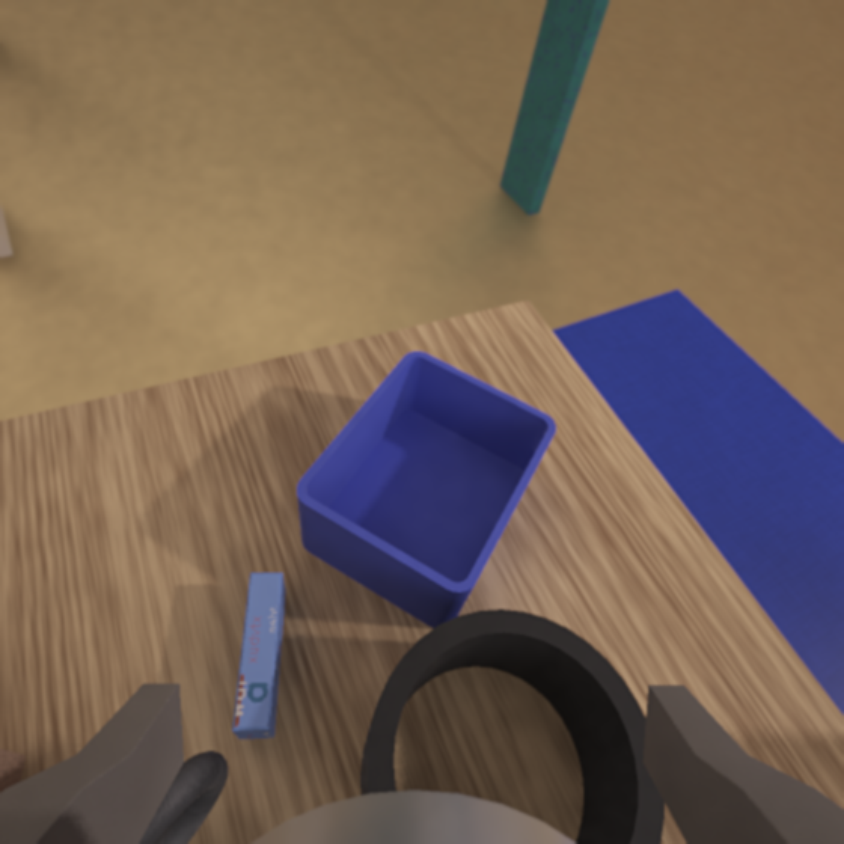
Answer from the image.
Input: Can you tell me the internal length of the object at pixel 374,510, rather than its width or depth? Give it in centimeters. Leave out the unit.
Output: 9.0
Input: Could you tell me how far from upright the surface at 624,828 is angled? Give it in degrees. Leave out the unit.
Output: 0
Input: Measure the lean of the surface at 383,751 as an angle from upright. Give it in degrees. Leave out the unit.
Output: 90
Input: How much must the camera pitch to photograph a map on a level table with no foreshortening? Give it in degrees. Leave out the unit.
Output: 37
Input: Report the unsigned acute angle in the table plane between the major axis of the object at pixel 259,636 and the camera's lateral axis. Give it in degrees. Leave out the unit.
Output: 86
